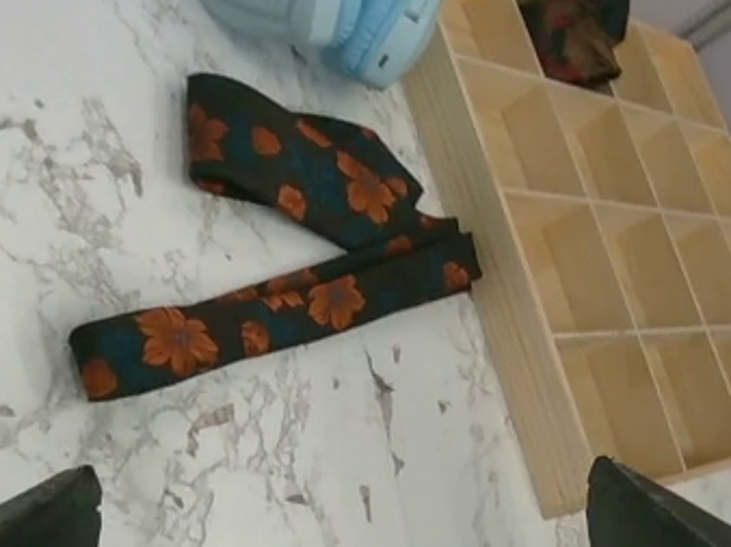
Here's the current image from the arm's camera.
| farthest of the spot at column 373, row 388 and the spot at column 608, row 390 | The spot at column 608, row 390. |
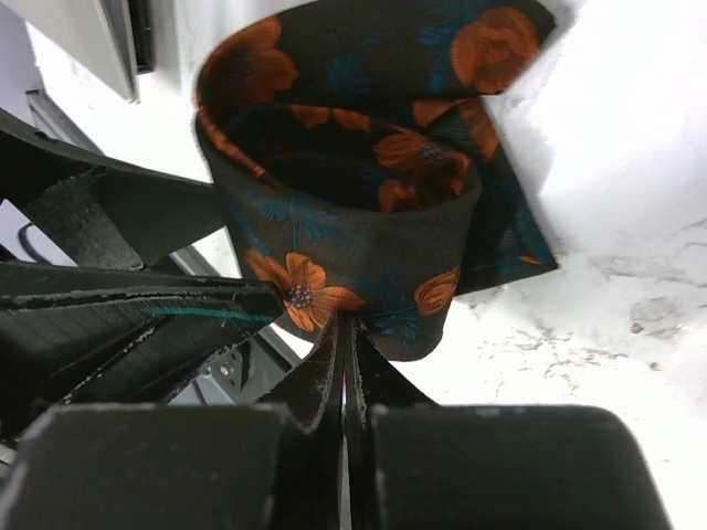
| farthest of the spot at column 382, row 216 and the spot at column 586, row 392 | The spot at column 586, row 392. |
